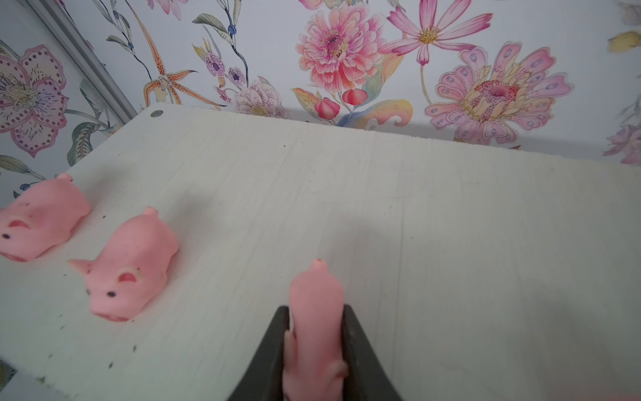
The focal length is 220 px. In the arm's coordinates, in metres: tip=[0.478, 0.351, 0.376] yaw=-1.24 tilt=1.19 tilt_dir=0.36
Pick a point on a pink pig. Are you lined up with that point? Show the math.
Pink pig: pixel (125, 276)
Spot straight below the gripper: (314, 320)
Offset right in the picture: about -0.083 m
Offset up in the picture: about 0.014 m
Picture right, in the arm's axes = (cos(yaw), sin(yaw)) = (cos(-1.24), sin(-1.24)) = (0.325, -0.946)
Picture up, in the arm's axes = (-sin(yaw), cos(yaw)) = (0.946, 0.325)
Move = offset right * picture right + offset up * picture up = -0.083 * (0.325, -0.946) + 0.014 * (0.946, 0.325) = (-0.014, 0.083) m
New position = tip + move = (0.478, 0.351) + (-0.014, 0.083) = (0.464, 0.434) m
Distance to move = sqrt((-0.014)^2 + 0.083^2) = 0.084 m
Lined up (within 0.02 m)? 0.084 >= 0.02, so no
